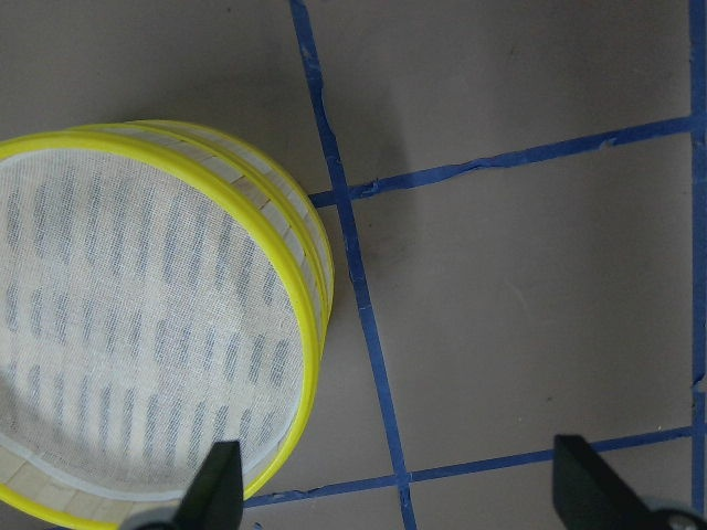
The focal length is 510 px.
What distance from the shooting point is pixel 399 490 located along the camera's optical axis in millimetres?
423

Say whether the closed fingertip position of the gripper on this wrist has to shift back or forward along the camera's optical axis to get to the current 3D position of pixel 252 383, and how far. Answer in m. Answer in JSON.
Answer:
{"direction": "forward", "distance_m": 0.134}

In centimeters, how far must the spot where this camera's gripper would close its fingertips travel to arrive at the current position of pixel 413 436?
26.1

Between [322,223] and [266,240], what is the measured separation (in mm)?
121

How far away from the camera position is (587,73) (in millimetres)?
322

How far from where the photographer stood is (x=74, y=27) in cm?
32.0

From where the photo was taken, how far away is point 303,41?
0.32 m

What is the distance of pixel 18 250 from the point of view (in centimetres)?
27.5

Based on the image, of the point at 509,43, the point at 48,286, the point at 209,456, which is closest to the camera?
the point at 209,456

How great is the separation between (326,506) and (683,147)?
37.9 centimetres

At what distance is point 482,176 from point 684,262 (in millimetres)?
157

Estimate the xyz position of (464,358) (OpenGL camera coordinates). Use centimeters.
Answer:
(8.1, -7.0, -38.4)

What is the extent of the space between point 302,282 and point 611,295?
0.24m

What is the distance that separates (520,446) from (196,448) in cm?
25.0

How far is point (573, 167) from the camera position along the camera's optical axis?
0.34m

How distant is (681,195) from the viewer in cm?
34.4

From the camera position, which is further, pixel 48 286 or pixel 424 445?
pixel 424 445

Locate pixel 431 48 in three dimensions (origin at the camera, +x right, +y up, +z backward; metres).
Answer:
(0.047, 0.135, -0.319)

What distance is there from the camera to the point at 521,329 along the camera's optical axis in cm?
37.6

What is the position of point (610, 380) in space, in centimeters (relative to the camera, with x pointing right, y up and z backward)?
(19.2, -8.7, -38.7)

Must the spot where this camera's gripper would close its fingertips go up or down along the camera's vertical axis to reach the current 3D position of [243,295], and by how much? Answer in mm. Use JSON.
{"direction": "up", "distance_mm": 41}

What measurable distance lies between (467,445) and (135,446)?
245 millimetres

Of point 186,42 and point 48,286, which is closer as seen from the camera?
point 48,286

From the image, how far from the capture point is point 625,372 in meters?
0.39

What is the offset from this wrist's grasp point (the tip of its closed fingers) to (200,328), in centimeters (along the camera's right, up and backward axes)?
(-9.8, 2.2, -12.5)

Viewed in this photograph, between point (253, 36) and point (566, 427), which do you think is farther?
point (566, 427)

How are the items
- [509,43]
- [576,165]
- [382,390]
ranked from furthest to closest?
[382,390], [576,165], [509,43]
